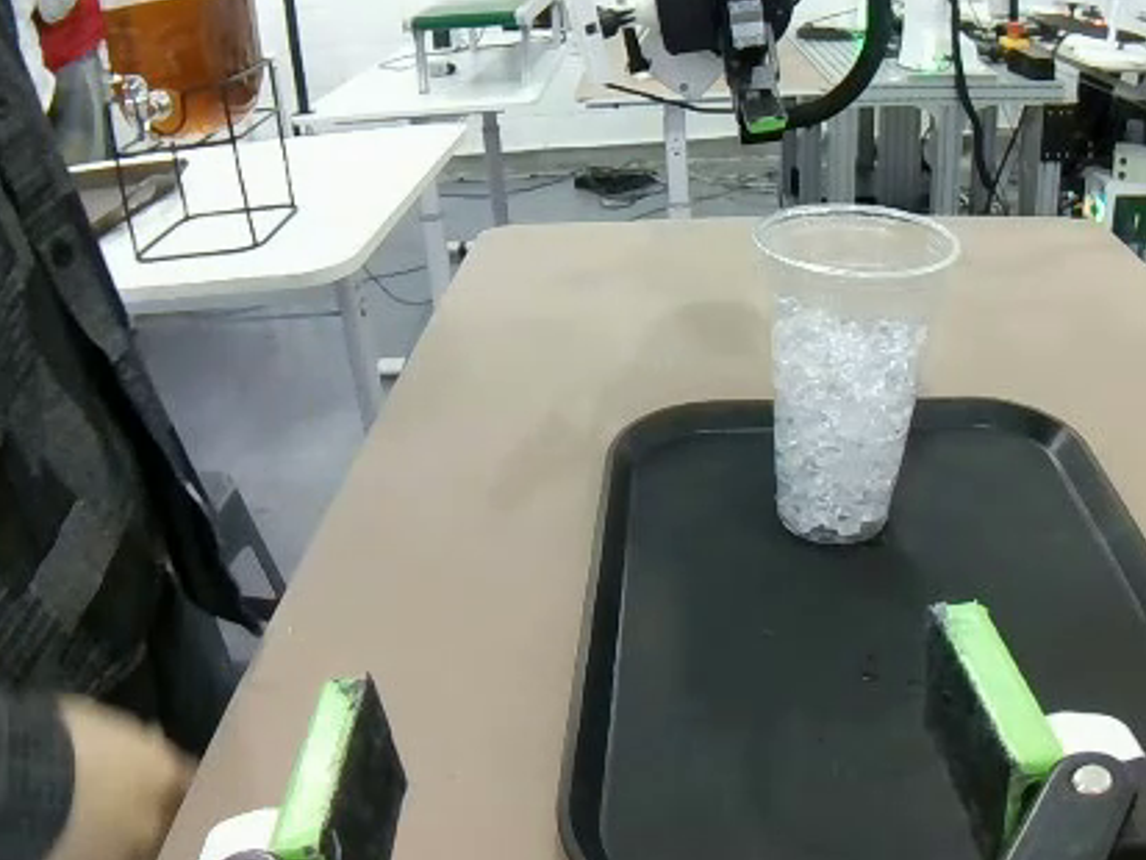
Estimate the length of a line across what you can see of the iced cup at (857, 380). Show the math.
Physical size ≈ 15.7 cm
Opposite edges: (857, 206), (857, 539)
Size in pixels = 539 - 206 = 333 px
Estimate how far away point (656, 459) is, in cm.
55.5
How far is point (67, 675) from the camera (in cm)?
39.0
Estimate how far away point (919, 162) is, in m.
2.777
